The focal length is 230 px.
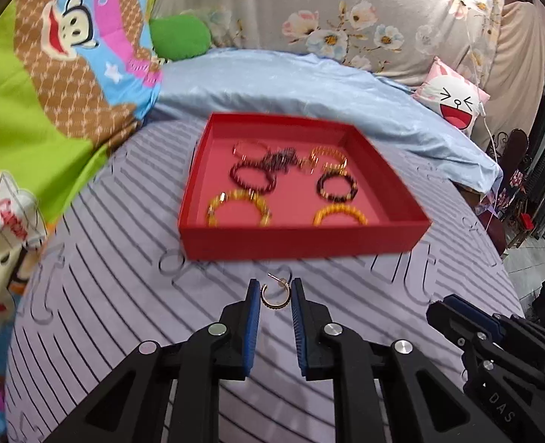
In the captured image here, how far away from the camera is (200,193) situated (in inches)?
10.24

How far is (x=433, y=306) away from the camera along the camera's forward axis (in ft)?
0.40

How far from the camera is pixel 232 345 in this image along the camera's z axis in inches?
2.86

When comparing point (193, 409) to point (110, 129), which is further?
point (110, 129)

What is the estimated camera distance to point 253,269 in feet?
0.66

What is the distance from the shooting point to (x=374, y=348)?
0.07 metres

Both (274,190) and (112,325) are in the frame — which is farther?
(274,190)

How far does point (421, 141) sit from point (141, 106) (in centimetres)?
70.5

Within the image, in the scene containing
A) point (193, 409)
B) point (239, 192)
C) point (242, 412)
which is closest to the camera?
point (193, 409)

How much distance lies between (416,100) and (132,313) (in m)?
1.35

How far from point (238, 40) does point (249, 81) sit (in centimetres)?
71.0

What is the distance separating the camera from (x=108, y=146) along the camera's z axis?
32.1cm

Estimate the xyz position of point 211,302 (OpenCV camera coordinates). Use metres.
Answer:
(-0.050, 0.066, 0.176)

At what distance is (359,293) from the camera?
0.643 feet

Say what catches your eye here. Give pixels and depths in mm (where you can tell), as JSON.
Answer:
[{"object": "gold hoop earring", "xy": [273, 301]}, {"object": "red tray", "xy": [297, 240], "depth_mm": 188}, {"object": "striped bedspread", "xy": [98, 282], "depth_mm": 166}]

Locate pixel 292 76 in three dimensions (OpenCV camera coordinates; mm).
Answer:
(64, -474, 647)

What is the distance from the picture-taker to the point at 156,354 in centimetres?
6.2

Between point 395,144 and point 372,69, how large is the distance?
863 millimetres
